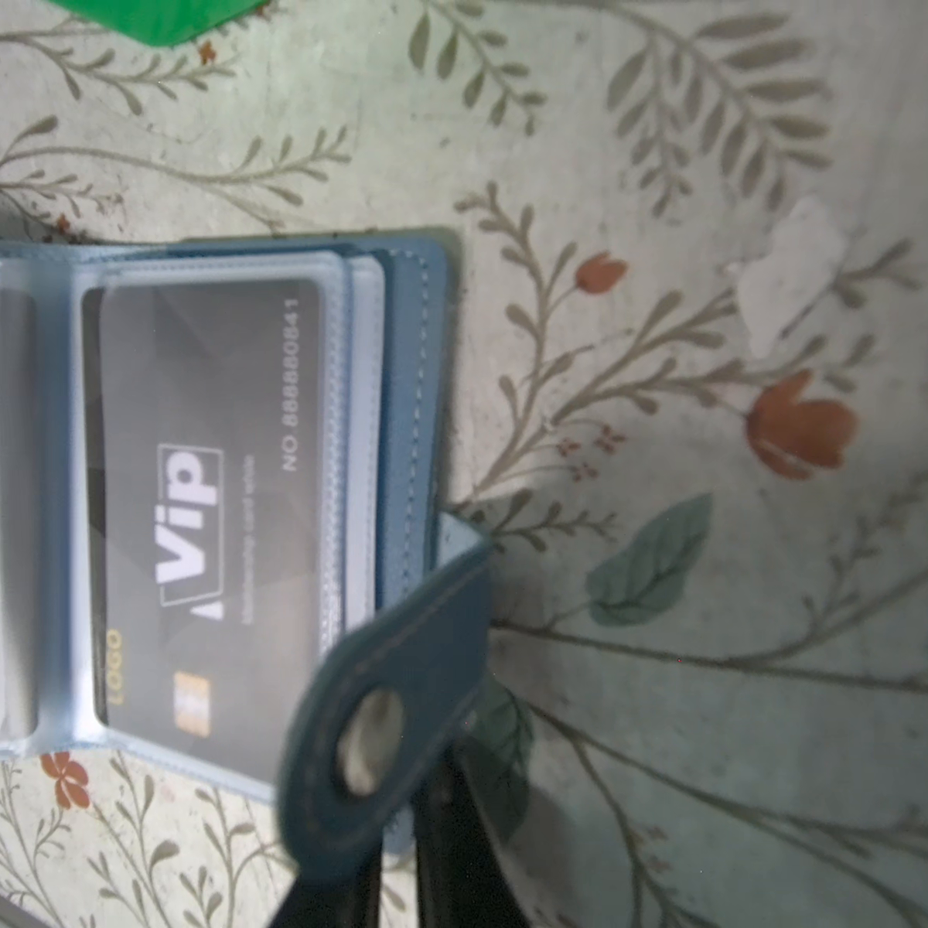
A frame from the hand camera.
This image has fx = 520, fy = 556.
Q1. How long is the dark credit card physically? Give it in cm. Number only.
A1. 8.5

